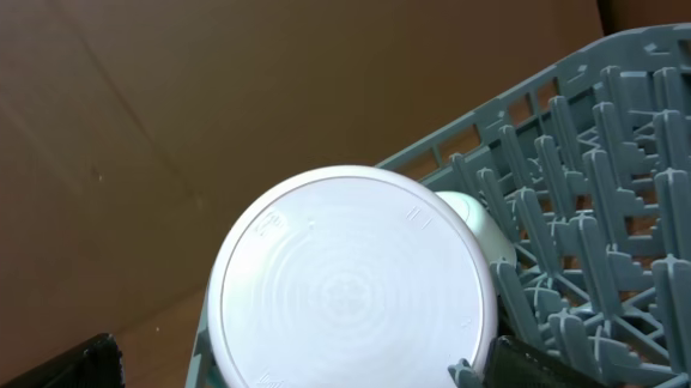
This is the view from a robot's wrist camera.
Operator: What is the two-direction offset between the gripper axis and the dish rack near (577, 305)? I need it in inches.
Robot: 7.6 right and 4.0 down
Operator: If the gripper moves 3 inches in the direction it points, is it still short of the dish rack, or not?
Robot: yes
